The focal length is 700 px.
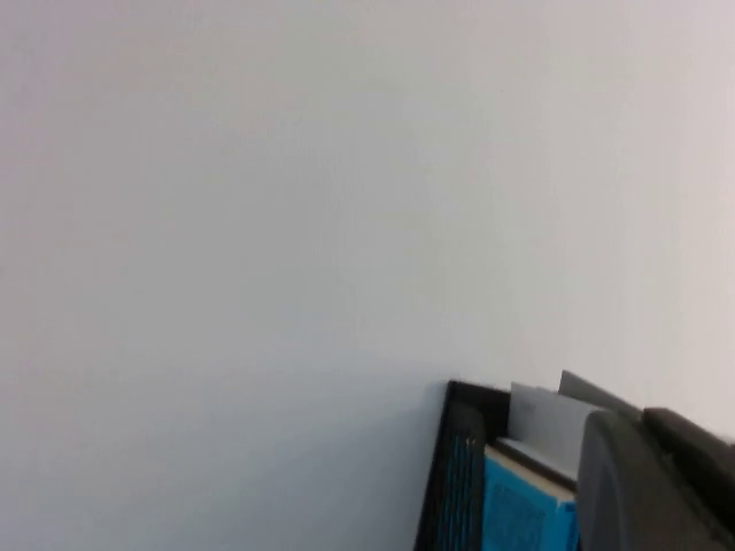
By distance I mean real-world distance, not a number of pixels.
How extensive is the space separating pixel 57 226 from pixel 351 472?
0.30 metres

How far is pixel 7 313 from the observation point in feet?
1.65

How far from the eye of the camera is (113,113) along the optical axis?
51.5 centimetres

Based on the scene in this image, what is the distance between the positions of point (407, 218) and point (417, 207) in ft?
0.05

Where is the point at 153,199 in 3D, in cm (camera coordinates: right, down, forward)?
(-16.2, -6.3, 52.6)

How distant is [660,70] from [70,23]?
51.9 cm

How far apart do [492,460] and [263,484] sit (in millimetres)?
189

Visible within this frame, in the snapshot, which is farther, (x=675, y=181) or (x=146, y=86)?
(x=675, y=181)

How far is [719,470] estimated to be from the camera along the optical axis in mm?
92

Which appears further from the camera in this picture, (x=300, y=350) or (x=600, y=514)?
(x=300, y=350)

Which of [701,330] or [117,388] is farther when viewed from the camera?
[701,330]

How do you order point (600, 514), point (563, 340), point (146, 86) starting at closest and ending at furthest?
point (600, 514), point (146, 86), point (563, 340)

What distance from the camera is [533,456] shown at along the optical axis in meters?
0.51

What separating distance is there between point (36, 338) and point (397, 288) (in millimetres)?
280

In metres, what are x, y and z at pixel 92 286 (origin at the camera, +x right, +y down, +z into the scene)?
(-0.204, 0.003, 0.518)

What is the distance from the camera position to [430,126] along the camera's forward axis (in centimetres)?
60.1

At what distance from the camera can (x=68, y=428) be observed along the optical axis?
20.23 inches

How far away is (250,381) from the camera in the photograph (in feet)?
1.82

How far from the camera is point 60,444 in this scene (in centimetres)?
51.2

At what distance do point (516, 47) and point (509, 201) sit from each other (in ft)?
0.45

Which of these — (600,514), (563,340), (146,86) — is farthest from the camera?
(563,340)

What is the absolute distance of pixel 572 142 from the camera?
64.8cm

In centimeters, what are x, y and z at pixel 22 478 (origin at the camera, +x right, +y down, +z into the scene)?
(-24.9, 14.0, 50.4)
